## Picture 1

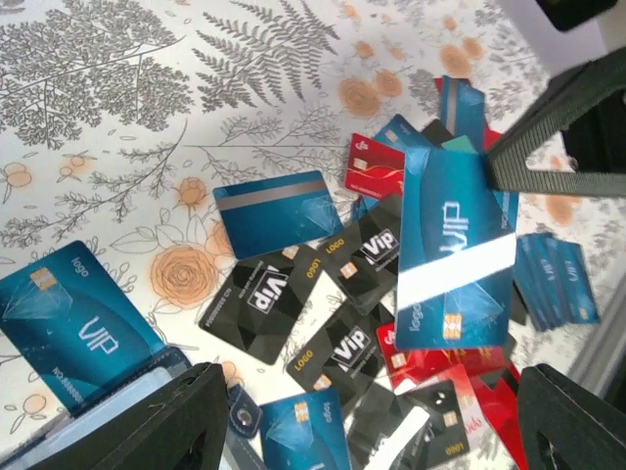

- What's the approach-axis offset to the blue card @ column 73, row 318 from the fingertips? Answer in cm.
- 11.4 cm
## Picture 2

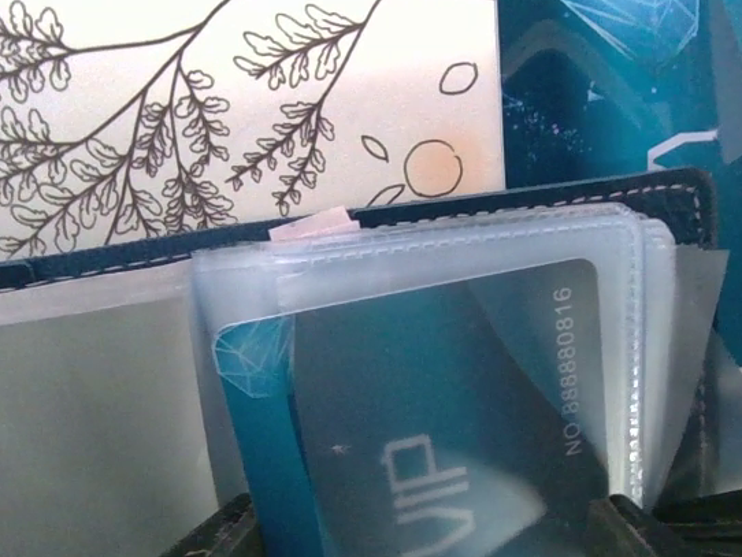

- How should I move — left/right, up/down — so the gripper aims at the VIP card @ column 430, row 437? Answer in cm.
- Left: 0.1 cm / up: 1.5 cm
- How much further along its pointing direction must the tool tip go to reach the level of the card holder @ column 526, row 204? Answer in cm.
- 2.0 cm
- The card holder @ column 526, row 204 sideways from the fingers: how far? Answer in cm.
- Right: 1.4 cm
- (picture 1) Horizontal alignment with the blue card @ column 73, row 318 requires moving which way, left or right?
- Left
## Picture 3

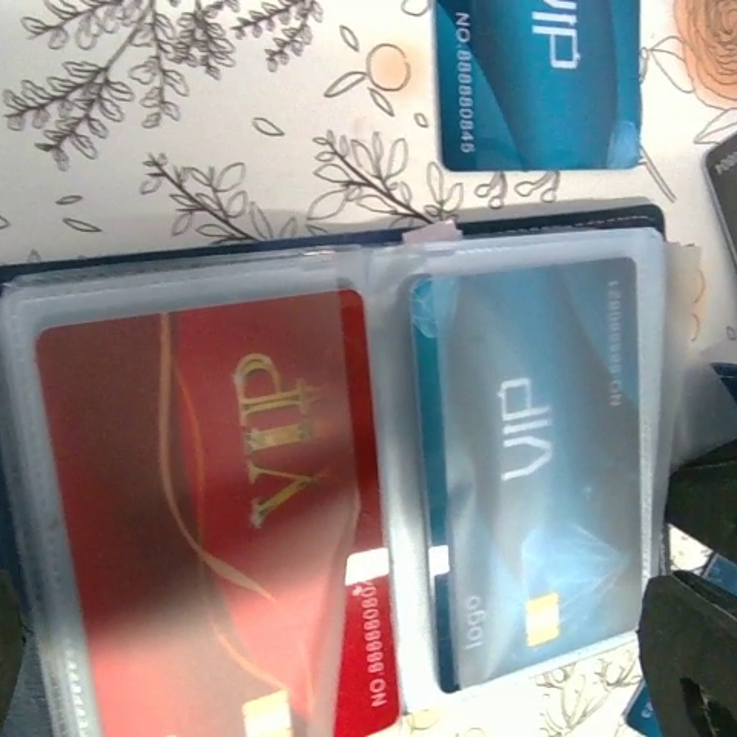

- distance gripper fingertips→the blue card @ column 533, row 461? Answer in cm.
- 6.1 cm
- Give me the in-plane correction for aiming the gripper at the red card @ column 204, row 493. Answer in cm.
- Left: 2.1 cm / up: 0.6 cm
